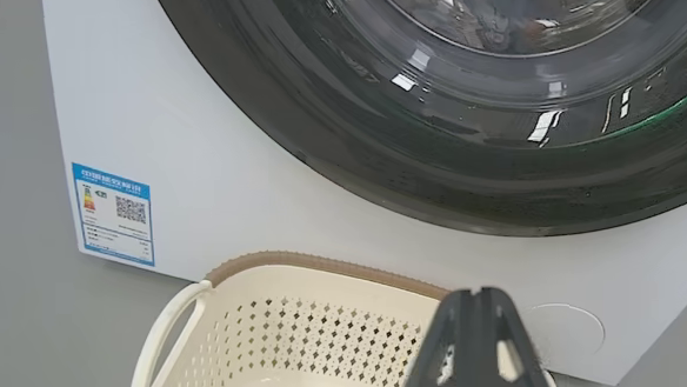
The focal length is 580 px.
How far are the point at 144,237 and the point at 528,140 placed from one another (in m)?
0.367

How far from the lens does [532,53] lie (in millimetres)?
376

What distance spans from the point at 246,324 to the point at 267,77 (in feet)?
0.738

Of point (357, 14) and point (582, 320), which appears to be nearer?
point (357, 14)

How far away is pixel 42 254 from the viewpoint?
62.5cm

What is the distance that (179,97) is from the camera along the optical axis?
1.507ft

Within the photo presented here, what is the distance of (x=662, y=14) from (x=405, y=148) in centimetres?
19.0

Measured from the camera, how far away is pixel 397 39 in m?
0.394

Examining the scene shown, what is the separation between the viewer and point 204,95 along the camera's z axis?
17.78 inches

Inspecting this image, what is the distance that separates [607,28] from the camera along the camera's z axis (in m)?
0.347

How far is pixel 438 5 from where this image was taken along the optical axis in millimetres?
383

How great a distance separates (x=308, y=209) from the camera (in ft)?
1.653

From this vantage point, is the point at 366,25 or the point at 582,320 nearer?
the point at 366,25

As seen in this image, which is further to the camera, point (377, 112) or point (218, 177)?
point (218, 177)

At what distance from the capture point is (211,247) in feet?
1.845

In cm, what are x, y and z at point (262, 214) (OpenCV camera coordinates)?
(-6.6, 1.9, 52.0)

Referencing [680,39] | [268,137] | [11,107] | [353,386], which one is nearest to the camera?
[680,39]

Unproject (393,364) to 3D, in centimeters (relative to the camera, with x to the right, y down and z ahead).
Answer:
(4.4, 15.5, 52.2)

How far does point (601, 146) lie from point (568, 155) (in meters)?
0.023

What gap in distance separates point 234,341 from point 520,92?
31.4 centimetres

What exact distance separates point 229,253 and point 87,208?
12.6 cm

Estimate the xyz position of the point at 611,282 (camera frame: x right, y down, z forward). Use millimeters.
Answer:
(238, 82, 477)

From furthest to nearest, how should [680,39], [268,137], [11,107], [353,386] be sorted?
[11,107]
[353,386]
[268,137]
[680,39]
